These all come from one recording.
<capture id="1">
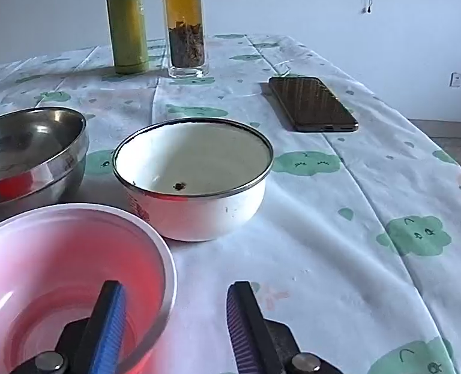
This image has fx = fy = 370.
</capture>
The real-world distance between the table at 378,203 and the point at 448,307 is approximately 10.5 centimetres.
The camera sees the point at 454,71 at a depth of 202.1 centimetres.
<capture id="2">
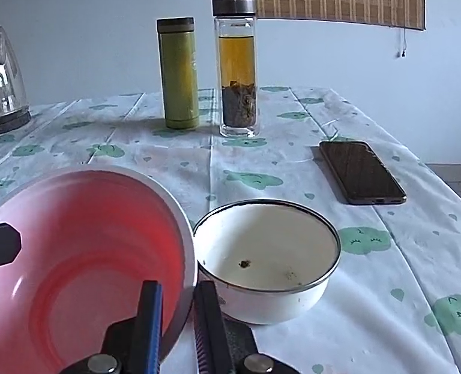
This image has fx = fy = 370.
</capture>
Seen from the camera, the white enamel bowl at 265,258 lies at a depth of 30.1 centimetres.
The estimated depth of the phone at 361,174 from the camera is 43.3 centimetres.
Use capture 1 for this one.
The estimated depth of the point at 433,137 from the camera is 222.5 centimetres.
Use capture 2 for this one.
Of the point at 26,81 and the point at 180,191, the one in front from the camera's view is the point at 180,191.
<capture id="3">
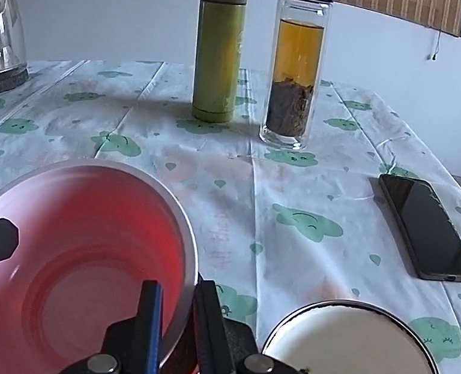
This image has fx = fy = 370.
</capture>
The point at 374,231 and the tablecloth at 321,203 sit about 6.2 centimetres from each other.
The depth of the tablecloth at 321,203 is 36.5 centimetres.
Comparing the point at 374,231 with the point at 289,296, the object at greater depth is the point at 374,231.
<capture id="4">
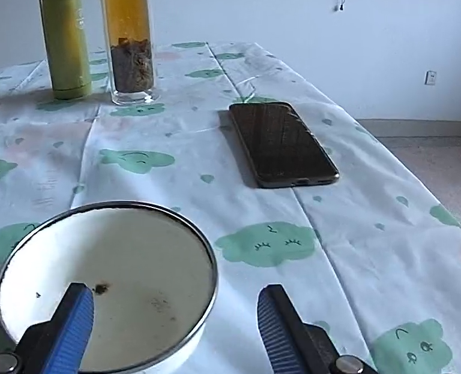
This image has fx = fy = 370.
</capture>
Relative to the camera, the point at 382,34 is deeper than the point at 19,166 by 156.6 centimetres.
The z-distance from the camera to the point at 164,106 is 44.1 centimetres.
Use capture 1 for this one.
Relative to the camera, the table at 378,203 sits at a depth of 27.3 centimetres.
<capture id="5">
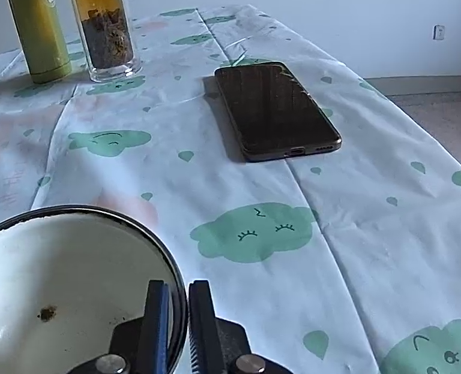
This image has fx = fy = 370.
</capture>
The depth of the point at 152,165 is 25.9 centimetres.
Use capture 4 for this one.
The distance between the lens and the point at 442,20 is 186.9 centimetres.
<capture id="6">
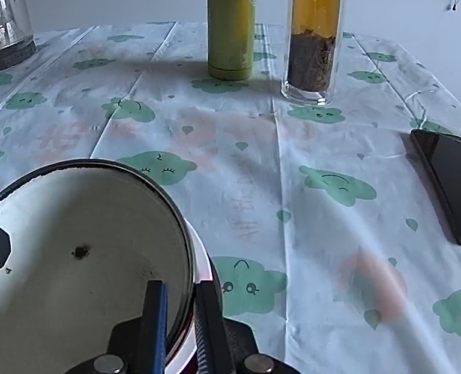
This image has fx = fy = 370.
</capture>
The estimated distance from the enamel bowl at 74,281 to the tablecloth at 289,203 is 17.4 centimetres.
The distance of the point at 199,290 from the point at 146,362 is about 3.8 centimetres.
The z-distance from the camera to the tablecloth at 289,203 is 28.1 centimetres.
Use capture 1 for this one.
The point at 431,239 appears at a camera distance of 23.9 centimetres.
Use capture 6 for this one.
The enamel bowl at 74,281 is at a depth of 15.4 centimetres.
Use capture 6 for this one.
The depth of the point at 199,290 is 11.3 centimetres.
